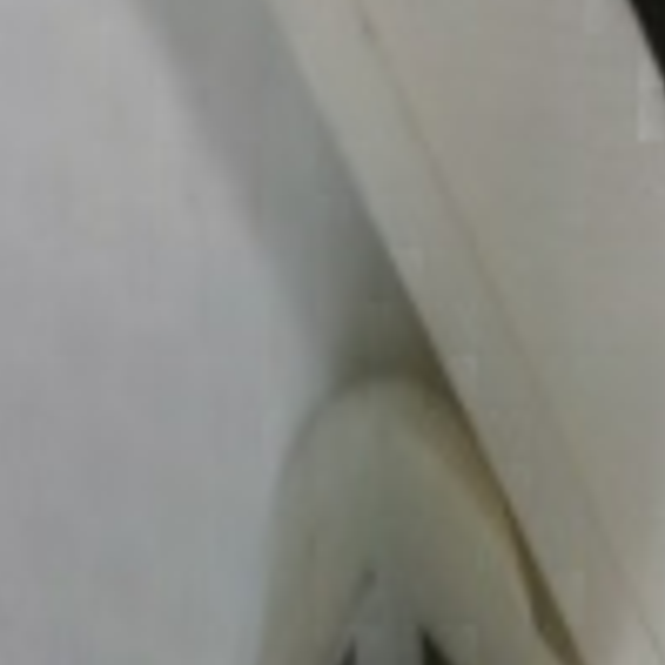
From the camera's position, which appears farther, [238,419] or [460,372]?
[238,419]

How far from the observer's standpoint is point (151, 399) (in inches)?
5.51

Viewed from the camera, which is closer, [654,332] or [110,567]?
[654,332]

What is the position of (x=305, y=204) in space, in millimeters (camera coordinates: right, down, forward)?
(-3, -9, 136)

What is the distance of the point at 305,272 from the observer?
13.7 cm

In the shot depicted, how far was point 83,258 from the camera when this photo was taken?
0.451 ft

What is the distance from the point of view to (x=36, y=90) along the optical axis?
135mm

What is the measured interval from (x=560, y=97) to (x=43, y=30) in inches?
2.55

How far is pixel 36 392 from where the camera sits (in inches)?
5.52

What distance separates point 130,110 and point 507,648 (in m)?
0.062

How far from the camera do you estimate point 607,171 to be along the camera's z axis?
10.6cm

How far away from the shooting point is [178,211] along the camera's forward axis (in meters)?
0.136

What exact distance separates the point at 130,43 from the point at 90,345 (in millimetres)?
23

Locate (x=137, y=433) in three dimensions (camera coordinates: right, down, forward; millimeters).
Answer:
(-26, 8, 141)

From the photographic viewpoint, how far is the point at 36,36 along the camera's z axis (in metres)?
0.134

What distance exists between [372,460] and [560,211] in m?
0.025

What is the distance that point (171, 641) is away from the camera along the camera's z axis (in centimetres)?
14.5

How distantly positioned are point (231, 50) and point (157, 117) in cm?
1.0

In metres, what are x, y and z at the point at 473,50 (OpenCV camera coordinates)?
(0.014, -0.016, 0.105)

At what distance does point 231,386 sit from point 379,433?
26 mm

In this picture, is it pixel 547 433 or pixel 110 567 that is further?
pixel 110 567
